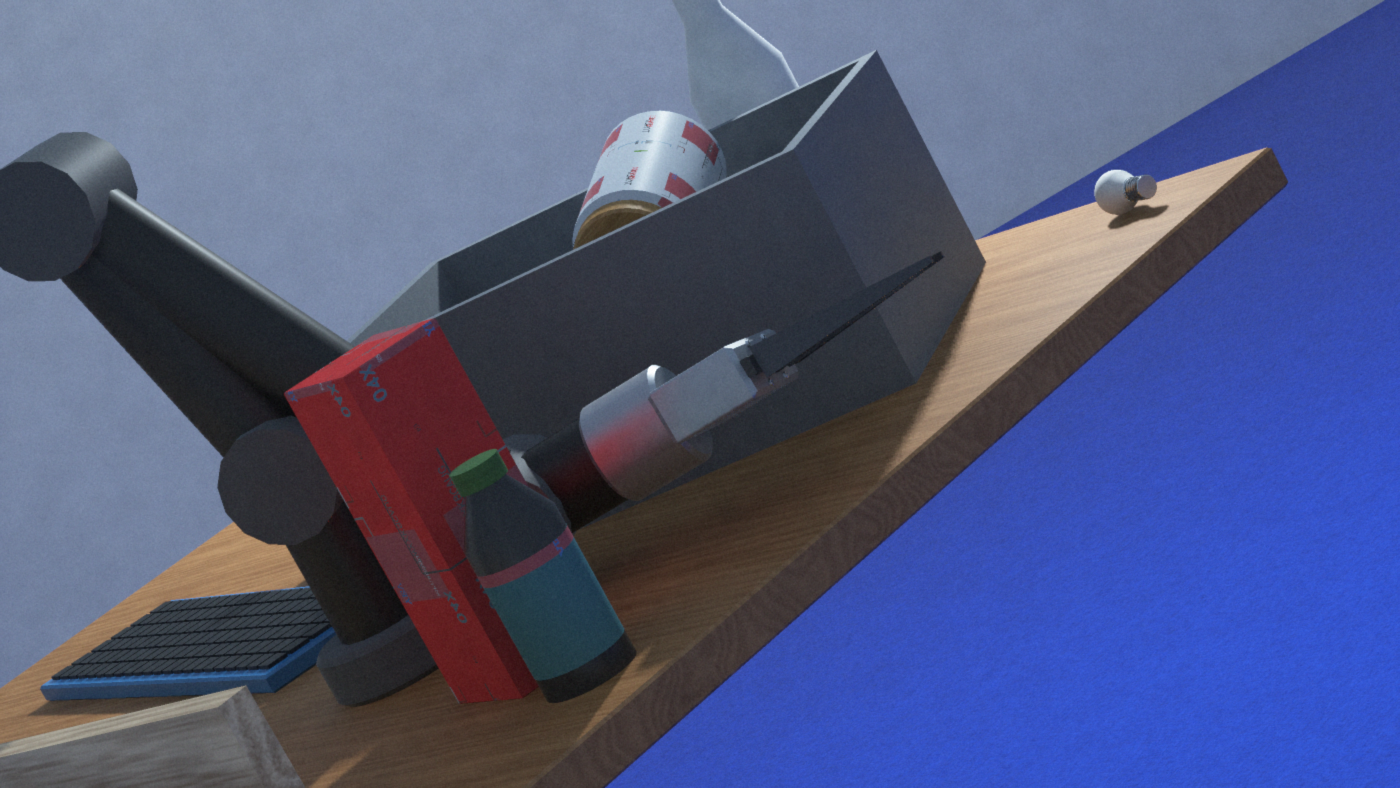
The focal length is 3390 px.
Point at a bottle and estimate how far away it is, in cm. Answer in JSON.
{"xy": [539, 582], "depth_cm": 185.6}
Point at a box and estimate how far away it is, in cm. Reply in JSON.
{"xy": [408, 495], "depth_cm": 189.8}
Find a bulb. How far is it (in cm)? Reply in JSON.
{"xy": [1123, 191], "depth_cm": 229.5}
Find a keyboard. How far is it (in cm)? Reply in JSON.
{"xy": [203, 648], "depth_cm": 242.3}
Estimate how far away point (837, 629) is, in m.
4.21
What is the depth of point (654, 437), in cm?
203.0
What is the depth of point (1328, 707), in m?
3.17
